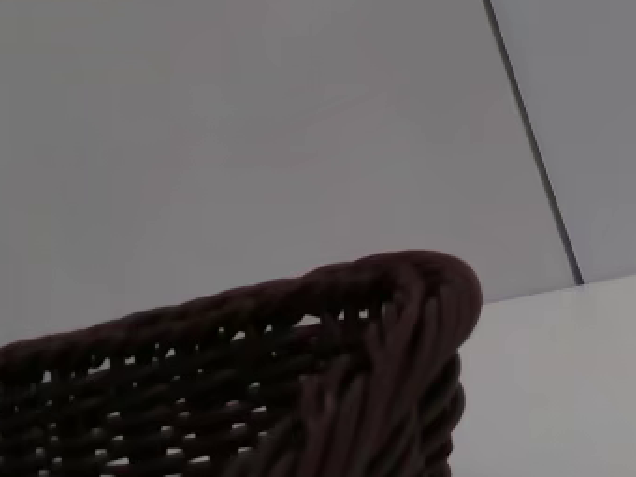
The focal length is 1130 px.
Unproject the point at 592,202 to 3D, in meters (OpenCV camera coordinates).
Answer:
(0.132, -0.017, 0.538)

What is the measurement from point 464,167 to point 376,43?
0.246 ft

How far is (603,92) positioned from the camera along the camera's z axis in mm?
514

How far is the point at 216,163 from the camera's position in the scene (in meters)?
0.62

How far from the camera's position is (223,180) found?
2.036 ft

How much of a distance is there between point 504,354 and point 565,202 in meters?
0.08

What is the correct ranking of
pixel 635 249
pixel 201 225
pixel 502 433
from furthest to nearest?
pixel 201 225 > pixel 635 249 > pixel 502 433

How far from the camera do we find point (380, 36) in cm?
55.0

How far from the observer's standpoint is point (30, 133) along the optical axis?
66.1 centimetres

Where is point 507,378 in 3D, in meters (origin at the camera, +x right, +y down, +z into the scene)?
(0.084, 0.063, 0.503)

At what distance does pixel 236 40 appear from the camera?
58.4cm

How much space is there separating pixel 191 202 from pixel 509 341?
201mm

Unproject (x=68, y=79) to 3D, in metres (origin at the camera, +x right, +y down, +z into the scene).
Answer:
(-0.136, -0.088, 0.636)

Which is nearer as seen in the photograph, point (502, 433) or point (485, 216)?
point (502, 433)

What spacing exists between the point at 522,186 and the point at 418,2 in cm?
10.3

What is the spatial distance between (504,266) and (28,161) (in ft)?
0.93

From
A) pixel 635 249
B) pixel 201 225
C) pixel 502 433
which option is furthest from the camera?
pixel 201 225

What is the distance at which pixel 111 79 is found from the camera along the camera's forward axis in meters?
0.62

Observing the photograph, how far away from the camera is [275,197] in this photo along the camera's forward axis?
612 mm

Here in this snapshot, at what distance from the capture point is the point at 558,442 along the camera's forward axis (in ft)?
1.43

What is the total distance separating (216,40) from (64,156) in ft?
0.41

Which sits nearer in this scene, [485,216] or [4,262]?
[485,216]
